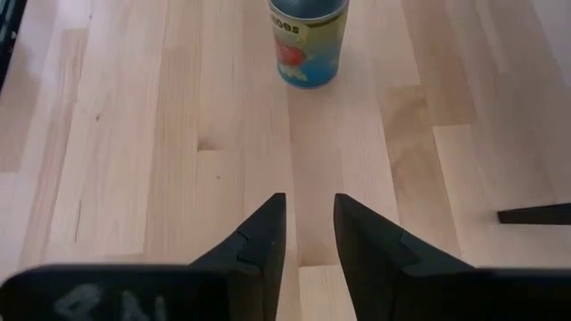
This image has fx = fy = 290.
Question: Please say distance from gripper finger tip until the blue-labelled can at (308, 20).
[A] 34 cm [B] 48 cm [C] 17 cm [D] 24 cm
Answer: [C] 17 cm

